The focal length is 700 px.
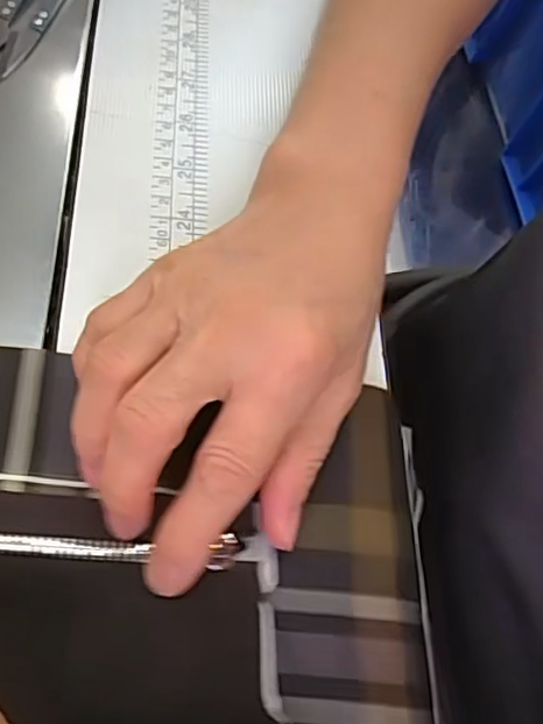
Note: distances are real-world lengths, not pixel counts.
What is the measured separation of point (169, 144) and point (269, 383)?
0.451 feet

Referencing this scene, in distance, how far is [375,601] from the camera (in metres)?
0.230

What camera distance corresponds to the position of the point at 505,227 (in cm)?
66.5

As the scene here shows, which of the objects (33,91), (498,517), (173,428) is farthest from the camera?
(33,91)

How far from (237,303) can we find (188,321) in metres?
0.015

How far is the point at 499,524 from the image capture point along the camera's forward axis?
0.247m

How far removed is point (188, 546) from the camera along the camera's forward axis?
205 mm

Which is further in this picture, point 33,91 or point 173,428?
point 33,91

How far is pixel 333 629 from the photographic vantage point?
224 mm

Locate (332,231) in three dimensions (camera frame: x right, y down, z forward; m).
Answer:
(0.018, -0.043, 0.230)

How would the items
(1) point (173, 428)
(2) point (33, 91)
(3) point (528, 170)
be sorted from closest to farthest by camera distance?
(1) point (173, 428)
(2) point (33, 91)
(3) point (528, 170)

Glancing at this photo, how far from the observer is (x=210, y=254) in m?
0.221

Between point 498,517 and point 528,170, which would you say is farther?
point 528,170

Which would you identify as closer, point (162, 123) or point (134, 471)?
point (134, 471)

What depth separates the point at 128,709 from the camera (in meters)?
0.198

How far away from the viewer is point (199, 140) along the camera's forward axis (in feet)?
0.952

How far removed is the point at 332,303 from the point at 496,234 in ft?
1.599

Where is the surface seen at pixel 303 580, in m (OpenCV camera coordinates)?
(0.007, 0.066, 0.228)

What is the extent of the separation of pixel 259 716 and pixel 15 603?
0.074 metres

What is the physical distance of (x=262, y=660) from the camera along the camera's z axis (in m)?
0.212

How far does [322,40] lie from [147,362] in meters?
0.161

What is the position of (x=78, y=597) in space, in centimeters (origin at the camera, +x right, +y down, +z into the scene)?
(-5.7, 6.8, 20.5)

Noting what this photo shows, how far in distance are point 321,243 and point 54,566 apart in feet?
0.422
